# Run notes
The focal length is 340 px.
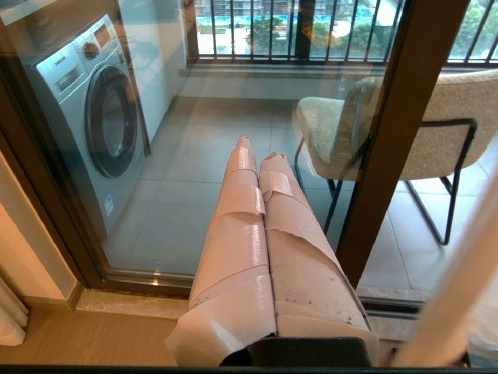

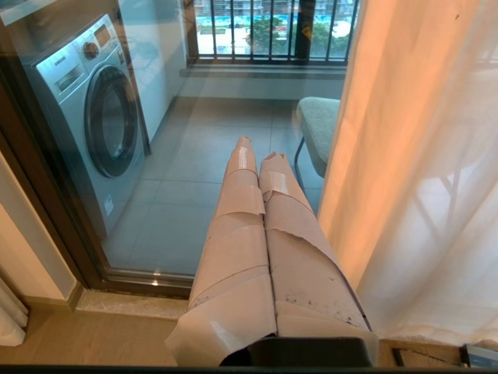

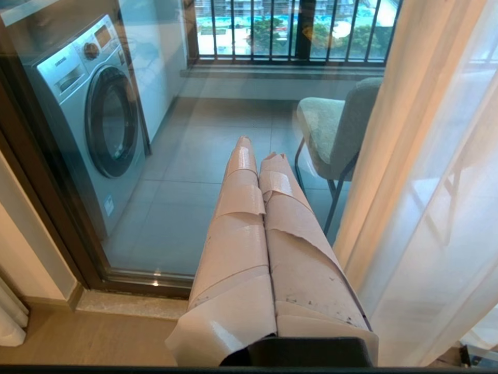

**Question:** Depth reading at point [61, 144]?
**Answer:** 35.1 inches.

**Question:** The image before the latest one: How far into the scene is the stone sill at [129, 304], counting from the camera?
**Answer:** 48.0 inches.

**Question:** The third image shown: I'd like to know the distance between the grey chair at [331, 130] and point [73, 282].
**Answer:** 41.9 inches.

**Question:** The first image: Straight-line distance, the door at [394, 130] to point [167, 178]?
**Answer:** 23.0 inches.

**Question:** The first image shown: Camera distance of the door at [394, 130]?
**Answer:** 28.8 inches.

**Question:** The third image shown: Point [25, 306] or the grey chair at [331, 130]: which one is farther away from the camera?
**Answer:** Point [25, 306].

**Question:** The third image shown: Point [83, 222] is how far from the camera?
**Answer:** 41.8 inches.

